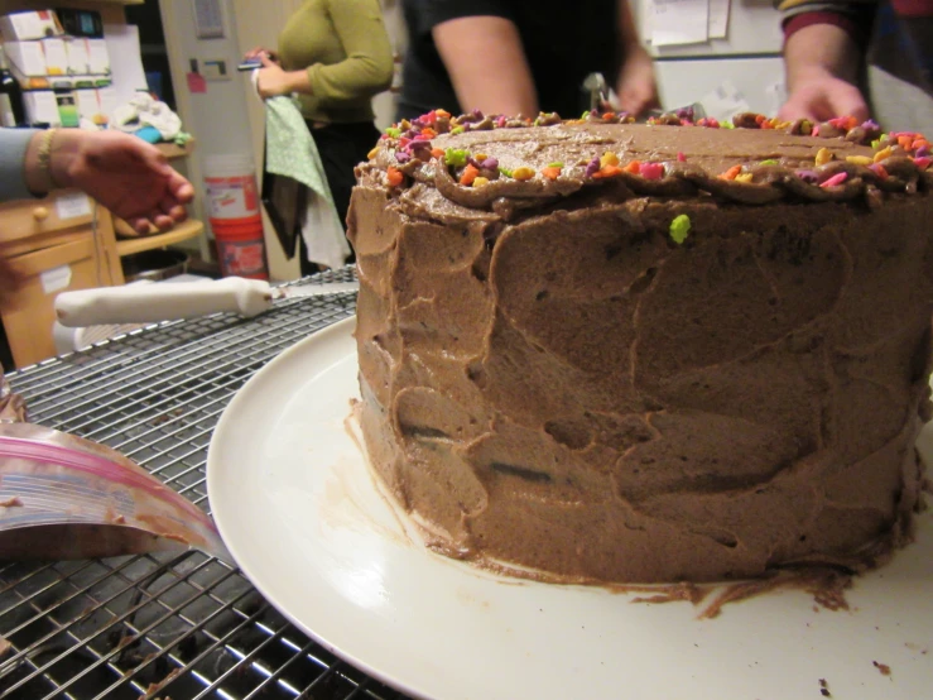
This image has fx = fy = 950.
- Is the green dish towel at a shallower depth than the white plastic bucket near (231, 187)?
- yes
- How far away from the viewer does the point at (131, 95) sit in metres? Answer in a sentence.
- The depth is 3.13 meters.
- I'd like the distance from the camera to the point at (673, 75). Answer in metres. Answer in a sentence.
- The depth is 2.63 meters.
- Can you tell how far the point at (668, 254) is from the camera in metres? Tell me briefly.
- 1.11 meters, roughly.
